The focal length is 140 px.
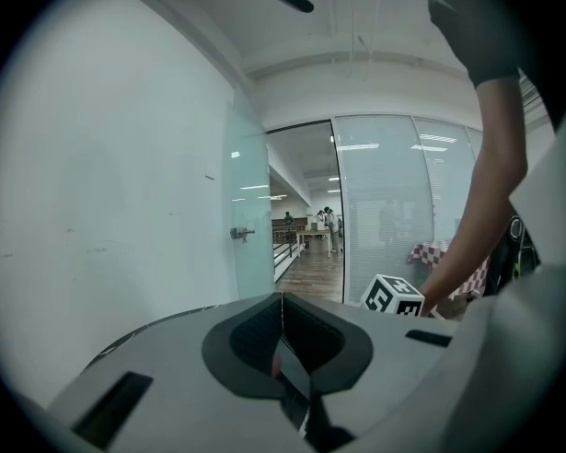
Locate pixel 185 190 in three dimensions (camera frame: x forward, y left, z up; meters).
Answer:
(0.701, 0.568, 0.214)

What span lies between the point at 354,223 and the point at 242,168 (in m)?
1.299

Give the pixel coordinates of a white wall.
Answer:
(126, 177)

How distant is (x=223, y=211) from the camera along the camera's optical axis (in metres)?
0.999

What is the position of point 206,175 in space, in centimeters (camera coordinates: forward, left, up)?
(84.4, 51.7, 34.8)

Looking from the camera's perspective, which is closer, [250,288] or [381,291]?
[381,291]

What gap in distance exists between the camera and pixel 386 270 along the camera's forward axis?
1.355 metres

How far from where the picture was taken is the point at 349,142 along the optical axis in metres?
1.369

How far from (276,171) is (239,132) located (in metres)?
0.911

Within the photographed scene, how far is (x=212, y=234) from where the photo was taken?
0.893 metres

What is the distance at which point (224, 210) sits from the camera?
3.314ft

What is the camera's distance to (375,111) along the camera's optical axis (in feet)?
3.920

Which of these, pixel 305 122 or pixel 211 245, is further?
pixel 305 122

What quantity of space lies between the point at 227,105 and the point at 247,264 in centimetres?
146.4

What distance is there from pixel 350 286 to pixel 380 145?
1687 mm

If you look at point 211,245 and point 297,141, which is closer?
point 211,245

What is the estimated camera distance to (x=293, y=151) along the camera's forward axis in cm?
202.7

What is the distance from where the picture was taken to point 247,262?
120.0 cm
